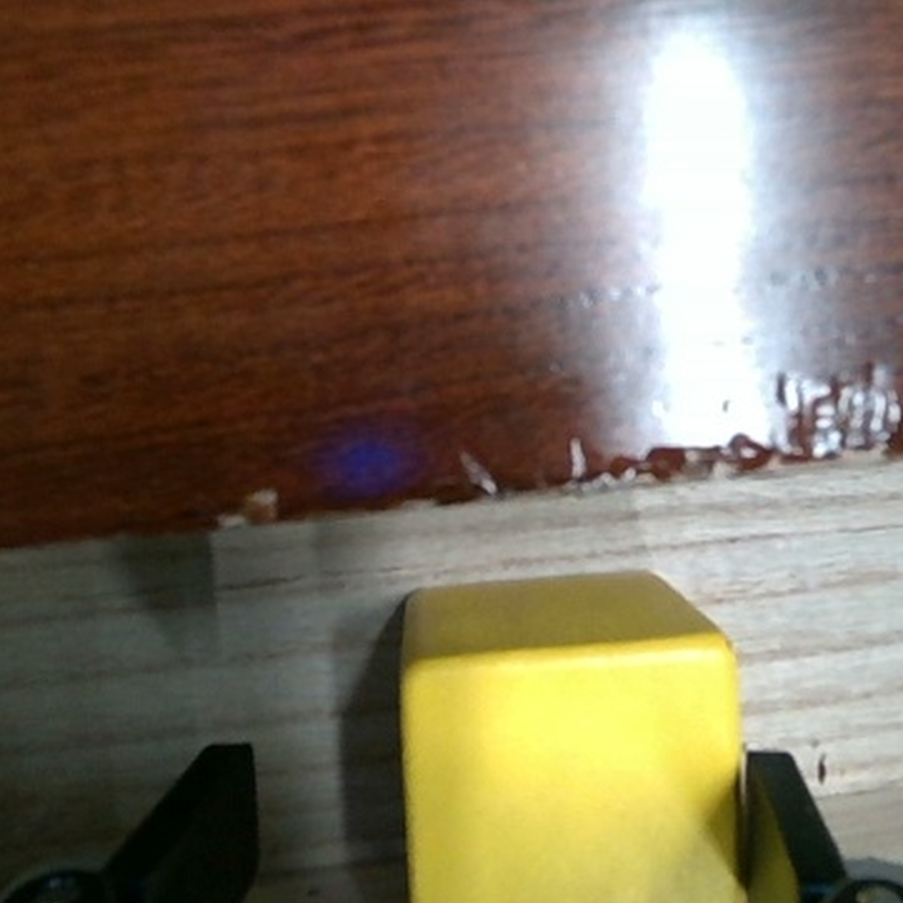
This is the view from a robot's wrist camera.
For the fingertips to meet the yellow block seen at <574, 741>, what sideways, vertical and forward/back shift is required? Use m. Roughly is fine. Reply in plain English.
To get to the yellow block seen at <574, 741>: 0.01 metres right, 0.02 metres up and 0.02 metres back.
